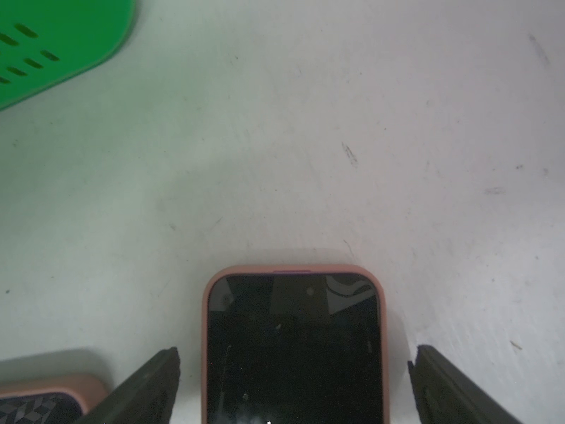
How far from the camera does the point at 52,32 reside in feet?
0.290

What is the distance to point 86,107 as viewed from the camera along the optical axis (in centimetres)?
11.2

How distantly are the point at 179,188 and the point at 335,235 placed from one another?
7.5 cm

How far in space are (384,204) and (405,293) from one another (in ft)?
0.124

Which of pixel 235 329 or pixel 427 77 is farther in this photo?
pixel 427 77

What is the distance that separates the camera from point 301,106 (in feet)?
0.375

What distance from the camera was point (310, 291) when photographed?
0.093 meters

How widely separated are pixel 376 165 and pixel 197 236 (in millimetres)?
88

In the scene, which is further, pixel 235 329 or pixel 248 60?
pixel 248 60

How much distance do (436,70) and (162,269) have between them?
0.154 meters

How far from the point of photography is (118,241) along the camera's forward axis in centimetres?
10.6

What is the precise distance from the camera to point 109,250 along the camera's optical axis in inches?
4.17

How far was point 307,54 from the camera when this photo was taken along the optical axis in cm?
11.7

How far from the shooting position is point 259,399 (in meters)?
0.090

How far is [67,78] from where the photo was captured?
11.1cm

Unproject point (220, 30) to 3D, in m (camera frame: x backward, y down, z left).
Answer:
(-0.118, -0.083, 0.031)

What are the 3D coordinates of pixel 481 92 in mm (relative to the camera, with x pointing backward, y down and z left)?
(-116, -52, -91)

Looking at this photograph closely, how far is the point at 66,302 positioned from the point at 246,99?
123mm

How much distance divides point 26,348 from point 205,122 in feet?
0.420

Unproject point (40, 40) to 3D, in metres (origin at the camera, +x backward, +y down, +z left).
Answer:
(-0.088, -0.062, 0.094)
